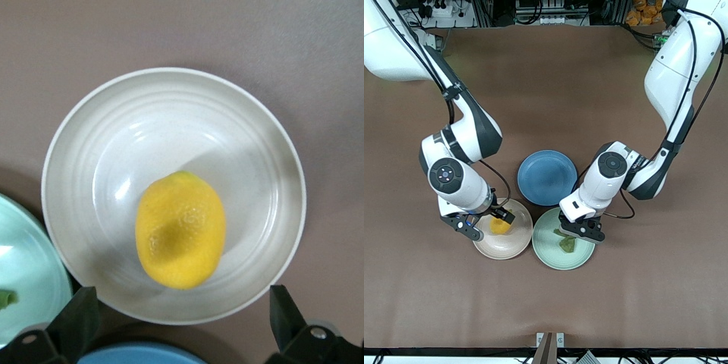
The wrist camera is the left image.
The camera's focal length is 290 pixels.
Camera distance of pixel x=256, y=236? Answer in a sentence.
The camera is 22.6cm from pixel x=256, y=236.
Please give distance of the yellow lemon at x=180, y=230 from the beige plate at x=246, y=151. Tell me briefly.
Estimated: 8.2cm.
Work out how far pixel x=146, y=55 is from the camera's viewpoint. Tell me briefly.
Maybe 22.3cm.
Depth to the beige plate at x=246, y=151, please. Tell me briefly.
About 21.6cm.
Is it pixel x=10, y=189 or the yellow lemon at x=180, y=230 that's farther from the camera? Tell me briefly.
Probably pixel x=10, y=189.
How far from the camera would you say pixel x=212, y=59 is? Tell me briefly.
About 21.6cm.
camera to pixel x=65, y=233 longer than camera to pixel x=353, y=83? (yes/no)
Yes
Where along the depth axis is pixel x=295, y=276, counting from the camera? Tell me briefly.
Roughly 23.6cm from the viewpoint.
